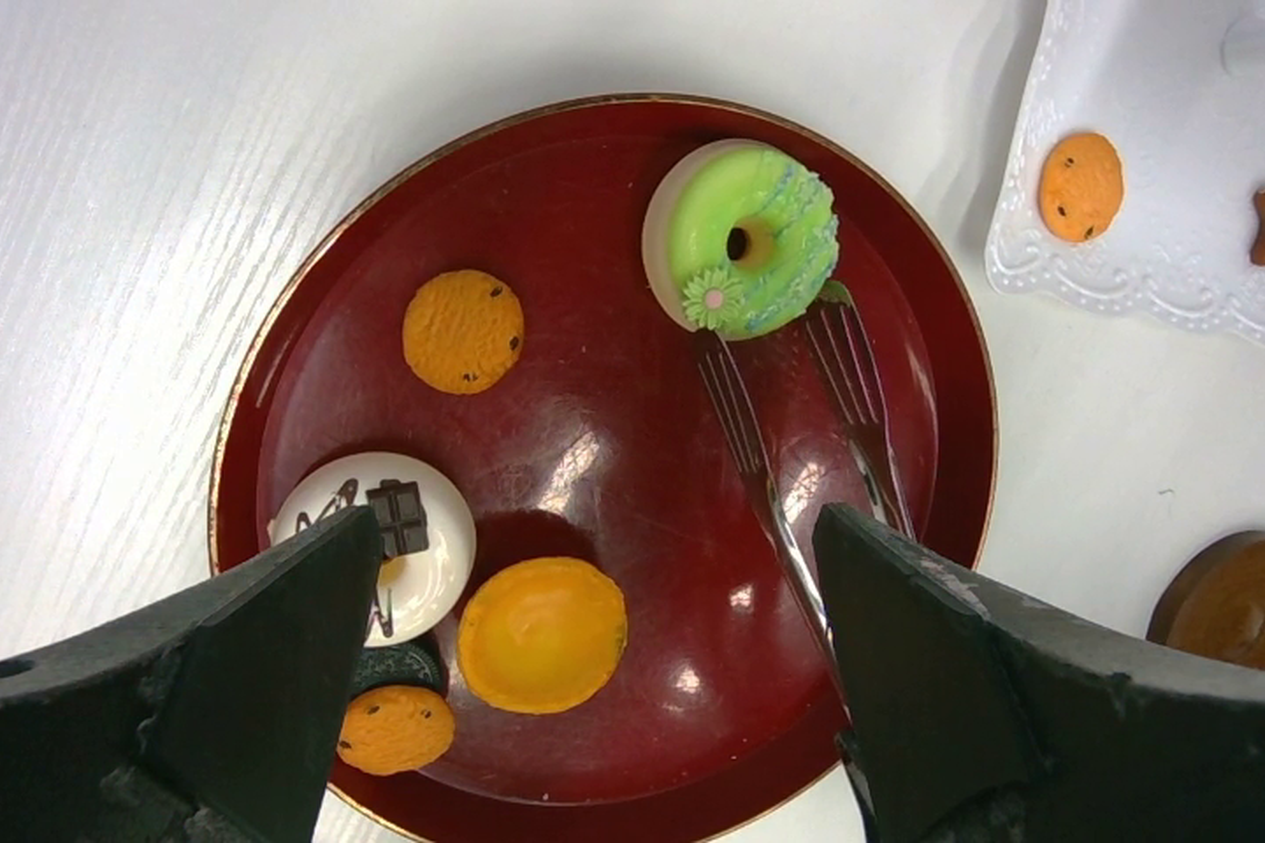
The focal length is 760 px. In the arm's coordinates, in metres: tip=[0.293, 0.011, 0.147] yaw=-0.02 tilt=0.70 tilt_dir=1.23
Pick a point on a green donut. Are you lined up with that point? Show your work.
Green donut: pixel (751, 220)
Where the gripper would land, going straight down: (506, 394)
Offset right in the image ≈ 0.082 m
Offset up in the image ≈ 0.061 m
Image right, in the arm's axes = (cos(yaw), sin(yaw)) = (cos(-0.02), sin(-0.02)) = (1.000, -0.020)
Image up, in the arm's axes = (-sin(yaw), cos(yaw)) = (0.020, 1.000)
Move = offset right × image right + offset up × image up = 0.082 × (1.000, -0.020) + 0.061 × (0.020, 1.000) = (0.083, 0.059) m
Goal = tip + move = (0.293, 0.011) + (0.083, 0.059) = (0.376, 0.070) m
Distance to move = √(0.083² + 0.059²) = 0.102 m
Lined up (within 0.02 m)? 0.102 ≥ 0.02, so no
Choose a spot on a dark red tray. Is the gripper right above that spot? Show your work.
Dark red tray: pixel (580, 455)
Where the gripper would land, going straight down: (506, 394)
Offset right in the image ≈ 0.028 m
Offset up in the image ≈ -0.025 m
Image right, in the arm's axes = (cos(yaw), sin(yaw)) = (cos(-0.02), sin(-0.02)) = (1.000, -0.020)
Image up, in the arm's axes = (-sin(yaw), cos(yaw)) = (0.020, 1.000)
Move = offset right × image right + offset up × image up = 0.028 × (1.000, -0.020) + (-0.025) × (0.020, 1.000) = (0.028, -0.026) m
Goal = tip + move = (0.293, 0.011) + (0.028, -0.026) = (0.321, -0.015) m
Distance to move = √(0.028² + (-0.026)²) = 0.038 m
Lined up (within 0.02 m)? 0.038 ≥ 0.02, so no
